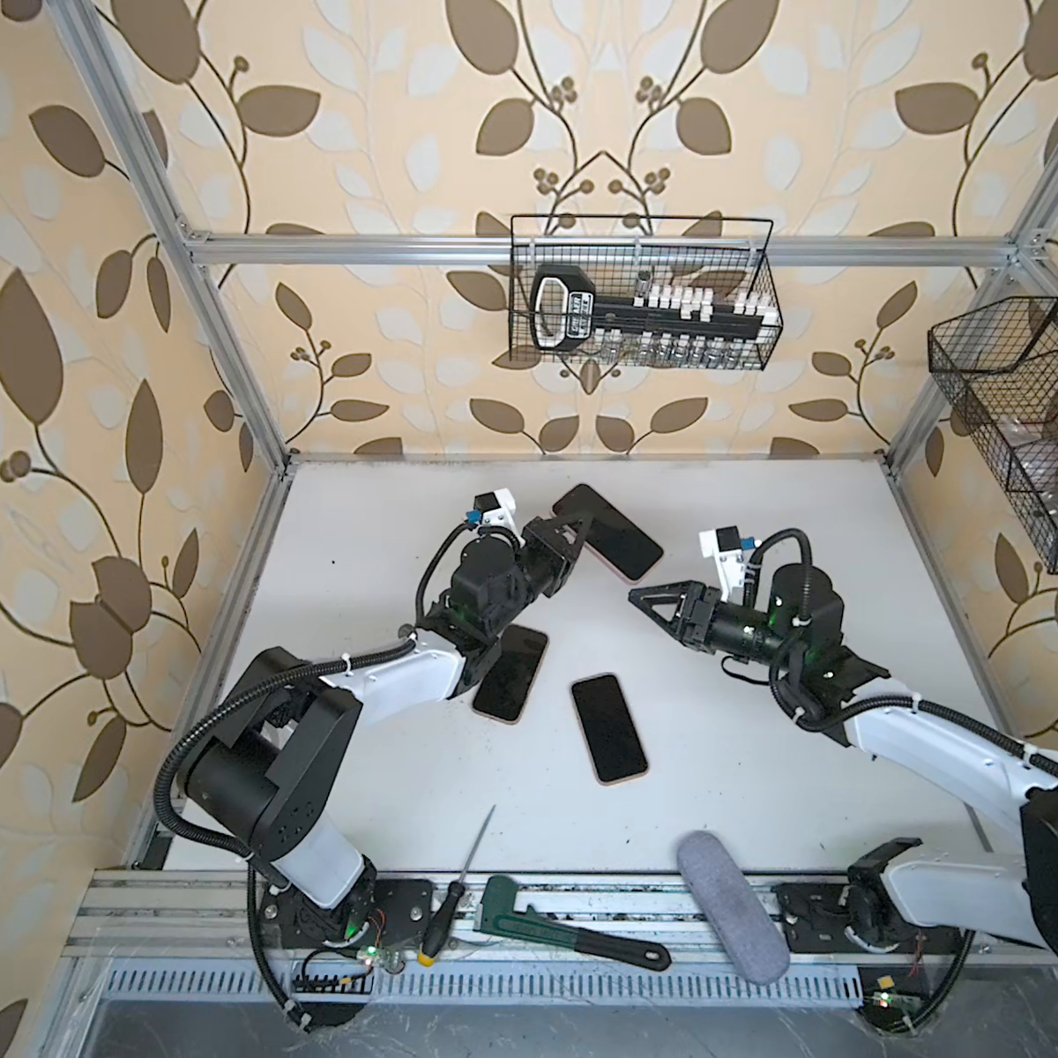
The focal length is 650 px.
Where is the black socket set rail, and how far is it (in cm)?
(567, 312), 85.2 cm
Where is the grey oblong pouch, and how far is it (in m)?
(727, 896), 0.733 m
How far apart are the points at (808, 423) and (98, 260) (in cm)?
111.5
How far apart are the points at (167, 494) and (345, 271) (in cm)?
41.7
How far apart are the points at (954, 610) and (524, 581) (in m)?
0.77
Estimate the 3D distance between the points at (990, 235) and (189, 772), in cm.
116.5
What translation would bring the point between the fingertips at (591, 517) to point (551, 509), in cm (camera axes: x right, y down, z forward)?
-5.1, -1.1, -0.8
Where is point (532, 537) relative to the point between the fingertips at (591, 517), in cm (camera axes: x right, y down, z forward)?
-7.3, 2.3, -7.7
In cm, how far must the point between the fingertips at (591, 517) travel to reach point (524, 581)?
14.2
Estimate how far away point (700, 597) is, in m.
0.71
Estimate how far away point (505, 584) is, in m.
0.68
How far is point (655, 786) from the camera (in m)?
0.86
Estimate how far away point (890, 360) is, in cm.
109.2
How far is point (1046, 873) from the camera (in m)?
0.44
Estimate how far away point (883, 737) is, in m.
0.57
